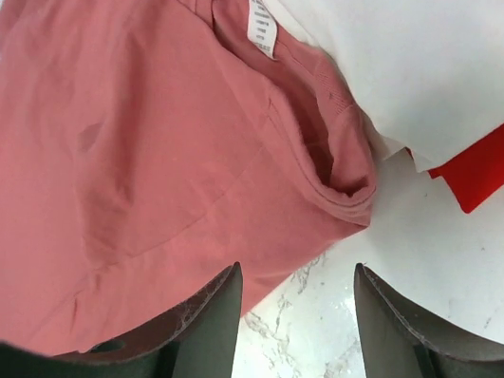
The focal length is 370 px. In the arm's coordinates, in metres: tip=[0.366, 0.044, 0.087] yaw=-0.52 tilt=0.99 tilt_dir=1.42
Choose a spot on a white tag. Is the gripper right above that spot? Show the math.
White tag: at (262, 28)
Going straight down, the gripper lands at: (358, 263)
Offset right in the picture ≈ -0.058 m
Offset up in the picture ≈ 0.148 m
Picture right, in the arm's axes = (cos(yaw), sin(yaw)) = (cos(-0.52), sin(-0.52)) = (0.868, -0.497)
Picture up, in the arm's axes = (-sin(yaw), cos(yaw)) = (0.497, 0.868)
Move = offset right · picture right + offset up · picture up = -0.058 · (0.868, -0.497) + 0.148 · (0.497, 0.868) = (0.023, 0.157) m
New position = tip + move = (0.366, 0.044) + (0.023, 0.157) = (0.389, 0.201) m
Distance to move = √(0.023² + 0.157²) = 0.159 m
Lined up (within 0.02 m)? 0.159 ≥ 0.02, so no
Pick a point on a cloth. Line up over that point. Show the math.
Cloth: at (169, 154)
Going straight down, the gripper lands at: (358, 263)
Offset right in the picture ≈ -0.147 m
Offset up in the picture ≈ 0.078 m
Picture right, in the arm's axes = (cos(yaw), sin(yaw)) = (cos(-0.52), sin(-0.52)) = (0.868, -0.497)
Picture up, in the arm's axes = (-sin(yaw), cos(yaw)) = (0.497, 0.868)
Move = offset right · picture right + offset up · picture up = -0.147 · (0.868, -0.497) + 0.078 · (0.497, 0.868) = (-0.089, 0.141) m
New position = tip + move = (0.366, 0.044) + (-0.089, 0.141) = (0.277, 0.185) m
Distance to move = √((-0.089)² + 0.141²) = 0.167 m
Already lined up (within 0.02 m)? 0.167 ≥ 0.02, so no
